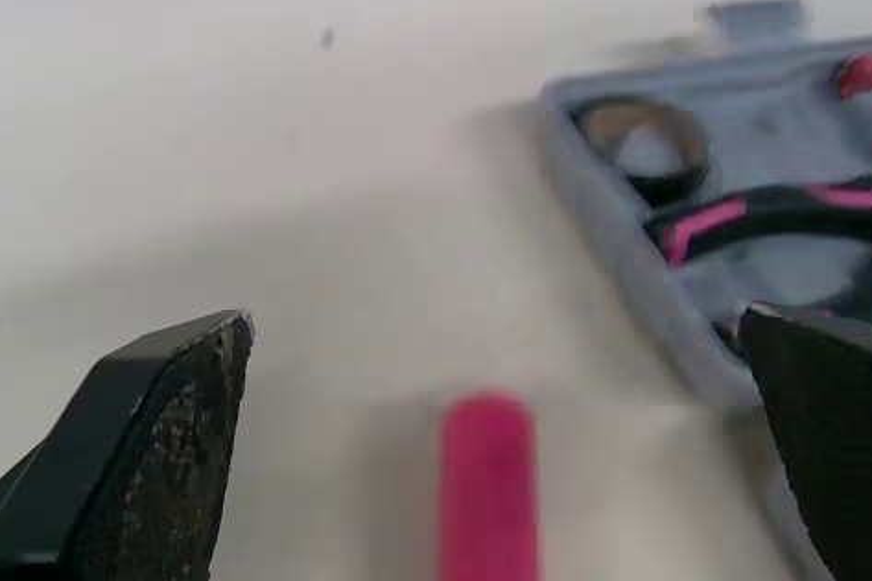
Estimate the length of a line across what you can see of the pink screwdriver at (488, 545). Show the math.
Actual size ~ 2.0 cm
Edges: (437, 545), (539, 545)
Size in pixels = 539 - 437 = 102 px
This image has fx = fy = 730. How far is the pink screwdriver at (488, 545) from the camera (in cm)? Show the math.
Distance = focal length * actual size / size in pixels = 730 * 2.0 / 102 = 14.3 cm
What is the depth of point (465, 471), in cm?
14.6
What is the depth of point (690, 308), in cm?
17.4
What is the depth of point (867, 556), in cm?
7.4
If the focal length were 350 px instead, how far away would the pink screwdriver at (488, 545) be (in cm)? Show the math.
Distance = focal length * actual size / size in pixels = 350 * 2.0 / 102 = 6.9 cm
